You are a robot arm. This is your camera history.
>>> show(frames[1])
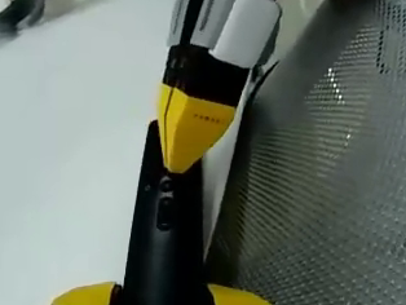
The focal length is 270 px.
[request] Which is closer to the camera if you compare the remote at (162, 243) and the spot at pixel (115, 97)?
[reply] remote at (162, 243)
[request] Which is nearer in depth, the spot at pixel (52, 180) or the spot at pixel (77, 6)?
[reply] spot at pixel (52, 180)
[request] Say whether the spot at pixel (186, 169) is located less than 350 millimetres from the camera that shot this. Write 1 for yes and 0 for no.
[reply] 1
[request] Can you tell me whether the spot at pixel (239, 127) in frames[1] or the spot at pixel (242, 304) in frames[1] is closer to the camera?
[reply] spot at pixel (242, 304) in frames[1]
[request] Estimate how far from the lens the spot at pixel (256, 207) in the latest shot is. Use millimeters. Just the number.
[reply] 159
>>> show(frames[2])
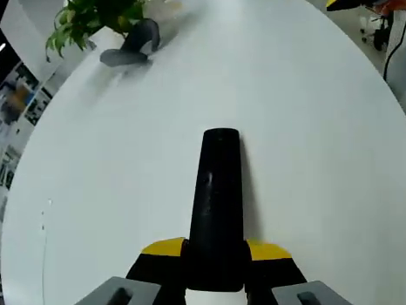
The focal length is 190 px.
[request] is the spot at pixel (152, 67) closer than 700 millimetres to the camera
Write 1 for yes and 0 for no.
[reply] 1
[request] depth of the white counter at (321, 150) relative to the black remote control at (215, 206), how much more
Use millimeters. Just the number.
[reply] 36
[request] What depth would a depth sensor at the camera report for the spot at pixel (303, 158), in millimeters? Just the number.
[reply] 160
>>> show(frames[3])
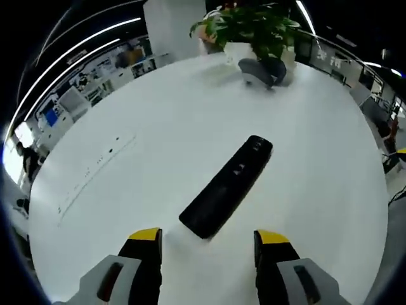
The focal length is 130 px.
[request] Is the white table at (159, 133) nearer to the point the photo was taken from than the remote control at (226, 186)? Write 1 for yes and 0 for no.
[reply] 0
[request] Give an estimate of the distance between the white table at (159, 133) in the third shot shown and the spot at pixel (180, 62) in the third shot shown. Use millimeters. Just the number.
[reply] 753
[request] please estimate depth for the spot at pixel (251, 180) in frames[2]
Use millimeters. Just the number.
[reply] 169
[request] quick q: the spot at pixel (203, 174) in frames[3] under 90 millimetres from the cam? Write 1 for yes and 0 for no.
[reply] 0
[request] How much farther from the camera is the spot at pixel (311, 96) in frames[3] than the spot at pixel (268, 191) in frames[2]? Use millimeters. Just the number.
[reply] 168
